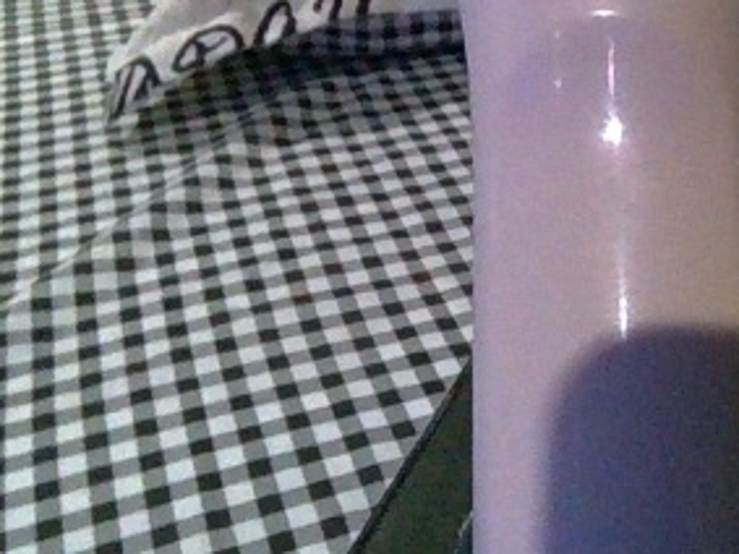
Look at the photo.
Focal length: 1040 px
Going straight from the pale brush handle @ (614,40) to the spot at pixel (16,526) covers 413 millimetres.
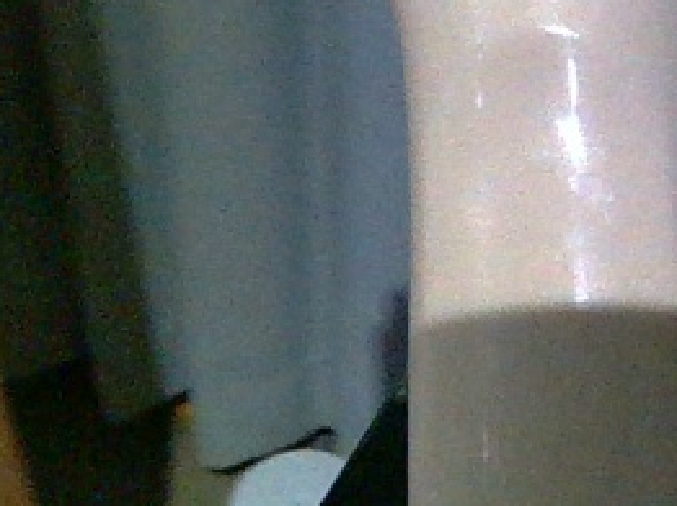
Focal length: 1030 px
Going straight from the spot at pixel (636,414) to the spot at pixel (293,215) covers 791 millimetres.
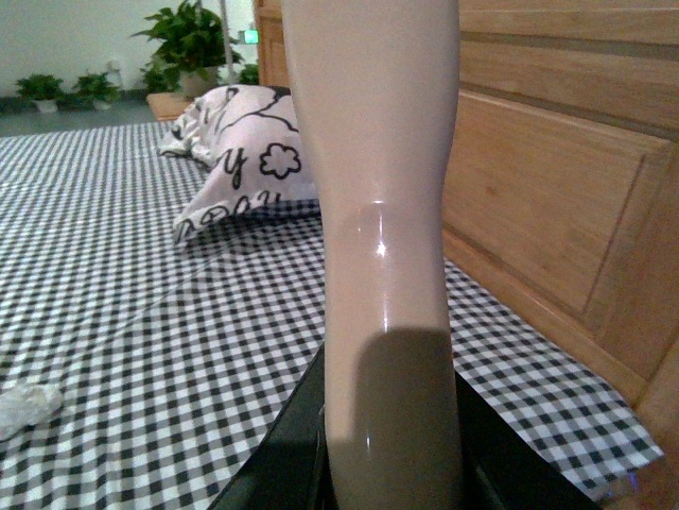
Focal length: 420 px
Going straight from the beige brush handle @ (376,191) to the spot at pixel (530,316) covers 540 millimetres.
